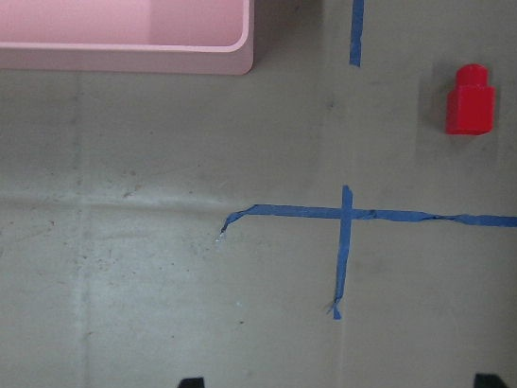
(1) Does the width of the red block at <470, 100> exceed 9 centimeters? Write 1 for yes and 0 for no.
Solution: 0
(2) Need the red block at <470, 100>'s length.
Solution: 6.2 centimeters
